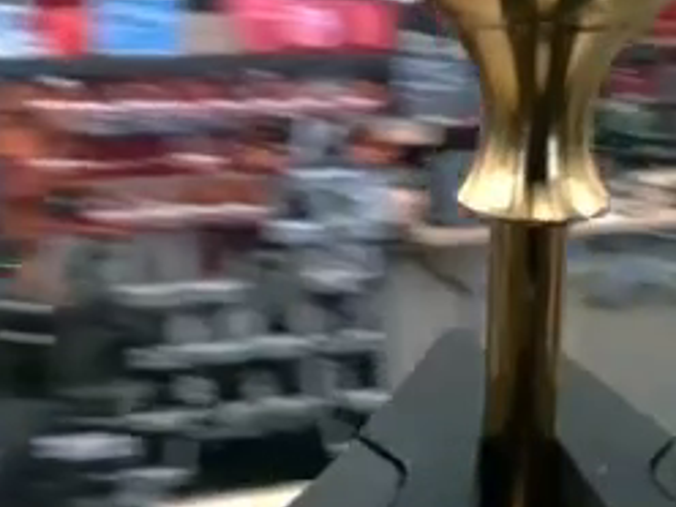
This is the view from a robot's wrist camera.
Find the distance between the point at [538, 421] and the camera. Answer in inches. About 3.0 inches from the camera.
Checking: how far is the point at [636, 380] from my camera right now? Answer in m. Close to 3.138 metres.
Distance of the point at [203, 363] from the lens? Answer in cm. About 227.0 centimetres.
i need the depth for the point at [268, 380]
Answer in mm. It's roughly 2304 millimetres from the lens.
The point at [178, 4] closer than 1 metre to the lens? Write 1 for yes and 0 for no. 0
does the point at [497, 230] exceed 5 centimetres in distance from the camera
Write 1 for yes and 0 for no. 1
